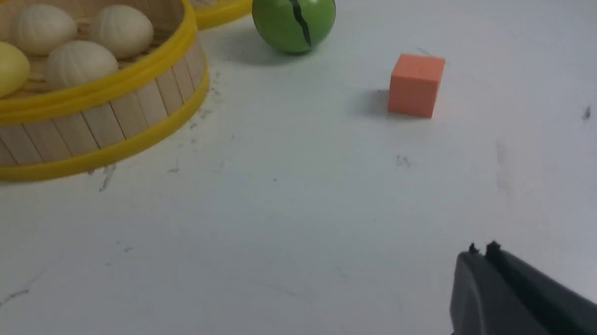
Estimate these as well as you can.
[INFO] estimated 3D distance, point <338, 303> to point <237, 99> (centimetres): 21.1
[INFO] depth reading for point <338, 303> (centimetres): 23.0
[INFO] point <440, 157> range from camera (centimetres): 30.2
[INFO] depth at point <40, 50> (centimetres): 39.7
